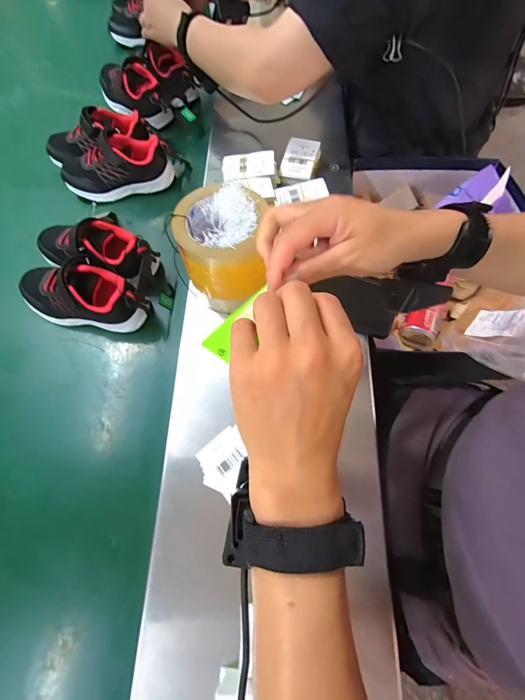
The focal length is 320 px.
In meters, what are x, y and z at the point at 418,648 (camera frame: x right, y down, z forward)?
(0.154, 0.294, 0.315)

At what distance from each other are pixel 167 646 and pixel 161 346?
0.323 m

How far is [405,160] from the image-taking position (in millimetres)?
561

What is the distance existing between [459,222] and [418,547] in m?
0.292

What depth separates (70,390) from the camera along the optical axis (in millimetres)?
425

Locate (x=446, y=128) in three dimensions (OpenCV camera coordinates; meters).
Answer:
(0.326, -0.393, 0.564)

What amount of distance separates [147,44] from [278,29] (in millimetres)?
321

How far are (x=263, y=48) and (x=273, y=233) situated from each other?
371mm

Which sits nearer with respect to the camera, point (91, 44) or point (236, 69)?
point (236, 69)

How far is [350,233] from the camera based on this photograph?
22.3 centimetres

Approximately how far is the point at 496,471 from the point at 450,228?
0.185m

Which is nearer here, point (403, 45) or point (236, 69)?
point (403, 45)

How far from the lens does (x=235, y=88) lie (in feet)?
1.607

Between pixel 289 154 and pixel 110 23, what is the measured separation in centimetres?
58.3

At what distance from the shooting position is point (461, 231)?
0.800 feet

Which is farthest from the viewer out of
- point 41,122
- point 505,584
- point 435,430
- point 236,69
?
point 41,122

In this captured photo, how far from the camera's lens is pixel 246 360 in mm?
175

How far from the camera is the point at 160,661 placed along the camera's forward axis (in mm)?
295

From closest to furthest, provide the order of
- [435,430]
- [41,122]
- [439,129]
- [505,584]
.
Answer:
[505,584]
[435,430]
[439,129]
[41,122]

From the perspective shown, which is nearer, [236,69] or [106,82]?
[236,69]

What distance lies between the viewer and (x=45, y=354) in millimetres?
440

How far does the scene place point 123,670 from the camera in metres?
0.310

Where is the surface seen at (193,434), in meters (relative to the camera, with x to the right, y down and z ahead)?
(-0.082, 0.100, 0.378)
